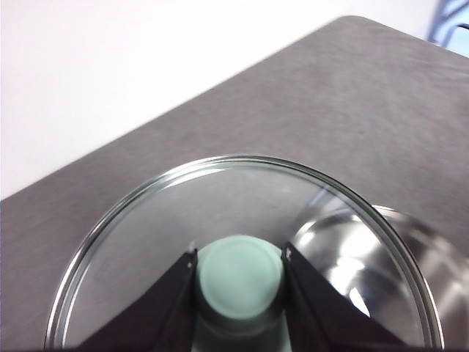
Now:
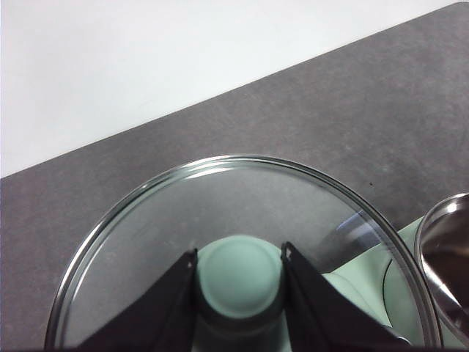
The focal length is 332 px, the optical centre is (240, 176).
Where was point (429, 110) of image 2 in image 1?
[322, 123]
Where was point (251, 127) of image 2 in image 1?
[154, 165]
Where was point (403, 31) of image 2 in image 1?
[295, 50]
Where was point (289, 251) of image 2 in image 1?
on the gripper
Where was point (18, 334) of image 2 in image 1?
out of view
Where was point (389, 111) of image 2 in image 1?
[287, 129]
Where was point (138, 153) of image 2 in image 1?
[33, 213]
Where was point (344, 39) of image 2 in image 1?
[240, 65]
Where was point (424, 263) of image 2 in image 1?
hidden
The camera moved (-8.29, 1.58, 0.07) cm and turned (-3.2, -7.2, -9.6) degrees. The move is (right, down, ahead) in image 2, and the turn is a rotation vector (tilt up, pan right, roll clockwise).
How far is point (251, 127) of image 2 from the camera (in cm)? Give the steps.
In image 1: (154, 165)
Lens distortion: small
With the camera's turn undone = (154, 165) rotated by (3.2, 7.2, 9.6) degrees = (201, 136)
Shift in x = 201 - 251 = -50 px
Pixels from centre = 201 - 240 = -39 px
Depth = (focal length * move right - pixels from centre * move ahead) / shift = (332 * (-8.29) - (-39) * 0.07) / (-50) = (-2752.28 - (-2.73)) / (-50) = -2749.55 / (-50) = 55.0 cm
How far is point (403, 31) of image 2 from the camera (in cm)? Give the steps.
In image 1: (295, 50)
Lens distortion: small
With the camera's turn undone = (295, 50) rotated by (3.2, 7.2, 9.6) degrees = (364, 39)
Shift in x = 364 - 403 = -39 px
Pixels from centre = 364 - 240 = 124 px
Depth = (focal length * move right - pixels from centre * move ahead) / shift = (332 * (-8.29) - 124 * 0.07) / (-39) = (-2752.28 - 8.68) / (-39) = -2760.96 / (-39) = 70.8 cm
